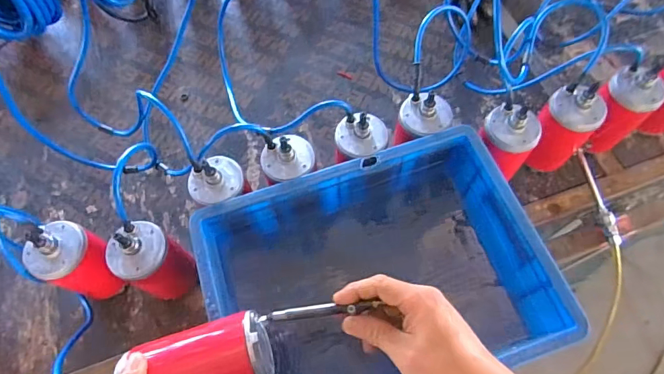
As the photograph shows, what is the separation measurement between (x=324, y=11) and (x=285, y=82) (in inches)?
7.51

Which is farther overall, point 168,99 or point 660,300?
point 660,300

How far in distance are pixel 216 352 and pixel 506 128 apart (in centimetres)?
46.2

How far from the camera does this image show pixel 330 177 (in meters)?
0.56

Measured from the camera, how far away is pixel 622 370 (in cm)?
126.3

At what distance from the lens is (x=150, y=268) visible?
515mm

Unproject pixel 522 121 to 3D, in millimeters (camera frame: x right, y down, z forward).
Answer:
(261, -90, 575)

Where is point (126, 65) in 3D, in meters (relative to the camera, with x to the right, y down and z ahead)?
(-0.395, -0.234, 0.809)

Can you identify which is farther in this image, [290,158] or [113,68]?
[113,68]

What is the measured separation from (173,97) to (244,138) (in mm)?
162

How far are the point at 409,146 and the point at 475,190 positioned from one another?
0.12m

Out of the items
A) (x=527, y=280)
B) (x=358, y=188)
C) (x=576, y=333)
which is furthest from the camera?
(x=358, y=188)

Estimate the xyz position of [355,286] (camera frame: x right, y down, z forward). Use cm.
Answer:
(2.2, 9.4, 39.5)

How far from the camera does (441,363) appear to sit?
1.154 feet

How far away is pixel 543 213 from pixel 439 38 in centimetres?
39.6

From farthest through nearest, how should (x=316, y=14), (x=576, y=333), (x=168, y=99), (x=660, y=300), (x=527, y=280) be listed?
(x=660, y=300) > (x=316, y=14) > (x=168, y=99) > (x=527, y=280) > (x=576, y=333)

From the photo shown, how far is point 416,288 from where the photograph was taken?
381 millimetres

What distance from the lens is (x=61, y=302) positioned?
24.61 inches

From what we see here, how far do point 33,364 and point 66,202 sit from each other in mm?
248

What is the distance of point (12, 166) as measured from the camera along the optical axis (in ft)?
2.36

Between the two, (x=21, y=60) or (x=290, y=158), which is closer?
(x=290, y=158)

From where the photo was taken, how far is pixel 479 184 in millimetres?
582

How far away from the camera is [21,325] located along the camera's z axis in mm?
617
